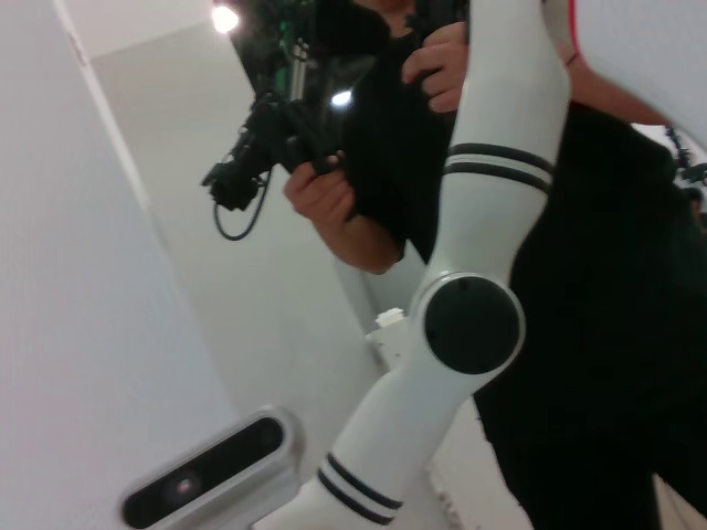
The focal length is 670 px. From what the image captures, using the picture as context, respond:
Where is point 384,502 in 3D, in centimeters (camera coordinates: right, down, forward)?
(2.4, 14.6, 42.0)

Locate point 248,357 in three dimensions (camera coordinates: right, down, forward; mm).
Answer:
(-264, 238, 1797)

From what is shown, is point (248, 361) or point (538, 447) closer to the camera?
point (538, 447)

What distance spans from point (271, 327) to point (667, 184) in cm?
118.5

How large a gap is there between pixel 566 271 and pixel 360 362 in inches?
43.72

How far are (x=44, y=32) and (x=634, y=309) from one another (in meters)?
0.788

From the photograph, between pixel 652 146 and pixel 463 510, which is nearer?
pixel 652 146

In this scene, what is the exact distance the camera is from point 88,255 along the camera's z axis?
73.3 centimetres

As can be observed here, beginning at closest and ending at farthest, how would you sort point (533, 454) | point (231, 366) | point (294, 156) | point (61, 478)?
point (61, 478) < point (294, 156) < point (533, 454) < point (231, 366)

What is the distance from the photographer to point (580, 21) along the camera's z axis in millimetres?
360

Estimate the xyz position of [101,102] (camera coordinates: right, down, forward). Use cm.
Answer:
(-29.1, -19.8, 80.5)

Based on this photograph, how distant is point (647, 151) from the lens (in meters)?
0.859

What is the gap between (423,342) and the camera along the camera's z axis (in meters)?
0.412

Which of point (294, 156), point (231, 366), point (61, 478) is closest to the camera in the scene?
point (61, 478)

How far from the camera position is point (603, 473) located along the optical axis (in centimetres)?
94.9

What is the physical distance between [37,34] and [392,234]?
54.6 cm

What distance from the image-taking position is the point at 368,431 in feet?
1.393

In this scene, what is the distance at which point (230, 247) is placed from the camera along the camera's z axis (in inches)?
72.82

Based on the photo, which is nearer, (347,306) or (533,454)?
(533,454)

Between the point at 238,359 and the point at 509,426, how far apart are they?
3.164ft

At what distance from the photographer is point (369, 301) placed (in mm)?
3993

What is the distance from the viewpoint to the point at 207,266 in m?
1.811

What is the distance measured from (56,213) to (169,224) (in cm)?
107.0
